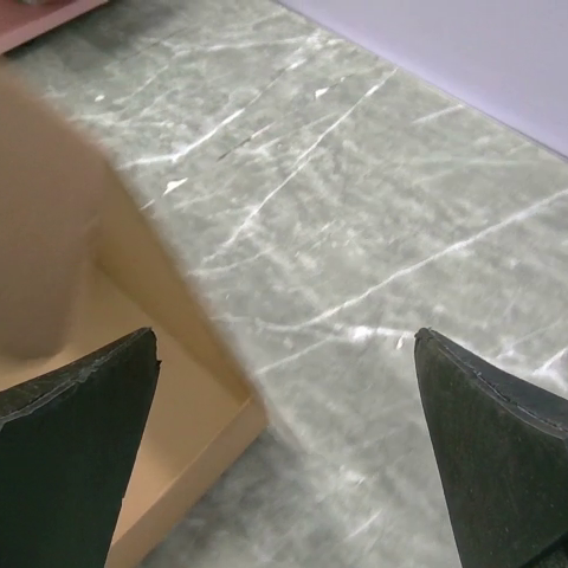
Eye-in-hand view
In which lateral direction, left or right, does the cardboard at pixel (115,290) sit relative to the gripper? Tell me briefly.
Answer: Left!
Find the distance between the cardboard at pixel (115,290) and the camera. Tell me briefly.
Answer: Looks like 37.9 cm.
